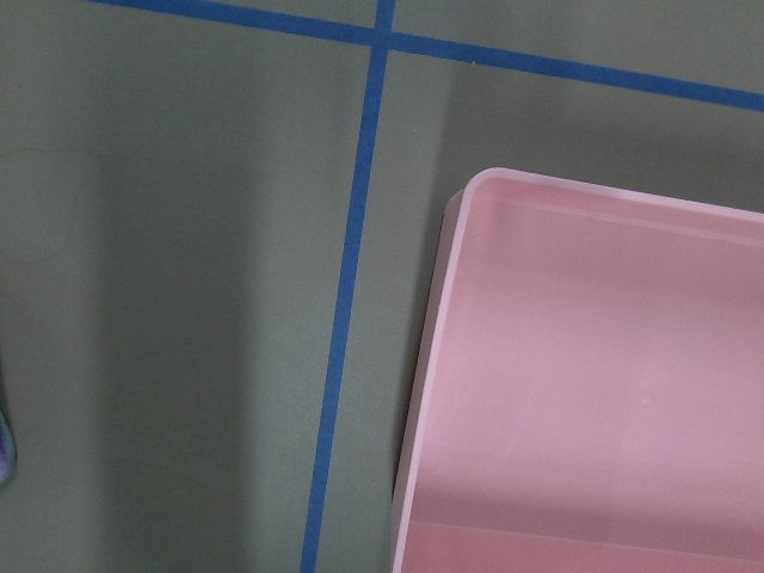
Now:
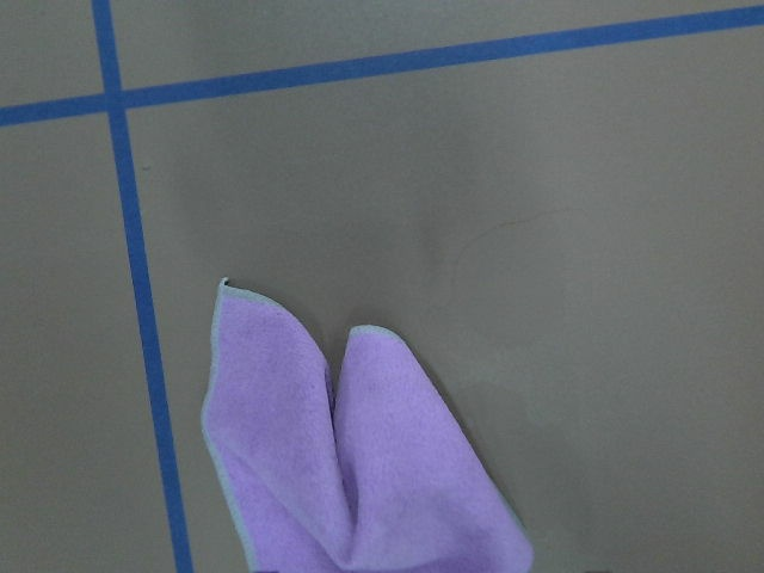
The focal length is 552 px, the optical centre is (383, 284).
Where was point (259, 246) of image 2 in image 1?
out of view
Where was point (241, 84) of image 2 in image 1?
out of view
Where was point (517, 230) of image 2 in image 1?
[39, 158]
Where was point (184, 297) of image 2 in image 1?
out of view
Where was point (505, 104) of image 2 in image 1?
[46, 39]
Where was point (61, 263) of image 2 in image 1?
out of view
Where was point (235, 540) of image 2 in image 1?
out of view
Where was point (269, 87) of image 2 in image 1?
out of view
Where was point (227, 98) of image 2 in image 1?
out of view
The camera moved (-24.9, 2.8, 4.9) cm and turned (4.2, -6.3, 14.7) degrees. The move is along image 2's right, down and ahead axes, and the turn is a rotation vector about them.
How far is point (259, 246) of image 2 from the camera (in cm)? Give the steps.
Same point in image 1: out of view, so can't triangulate
Depth ≈ 30.6 cm
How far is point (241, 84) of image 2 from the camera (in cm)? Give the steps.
Same point in image 1: out of view, so can't triangulate
Depth ≈ 29.8 cm
